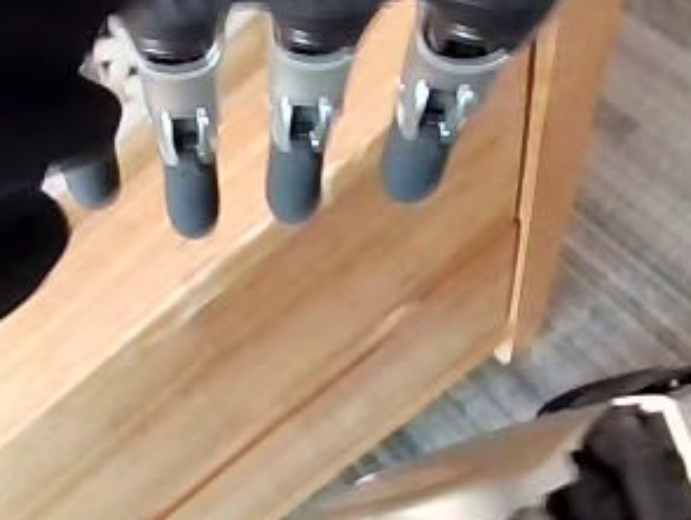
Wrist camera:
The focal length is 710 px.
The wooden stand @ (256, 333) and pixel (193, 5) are 23.8 cm apart.
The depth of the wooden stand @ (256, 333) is 30.8 cm.
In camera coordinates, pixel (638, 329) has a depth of 62.3 cm.
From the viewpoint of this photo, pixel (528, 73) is 29.5 cm away.
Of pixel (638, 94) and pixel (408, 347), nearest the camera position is pixel (408, 347).
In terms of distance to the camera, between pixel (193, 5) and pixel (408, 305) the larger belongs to pixel (408, 305).
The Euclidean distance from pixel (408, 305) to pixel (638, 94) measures 39.5 cm.
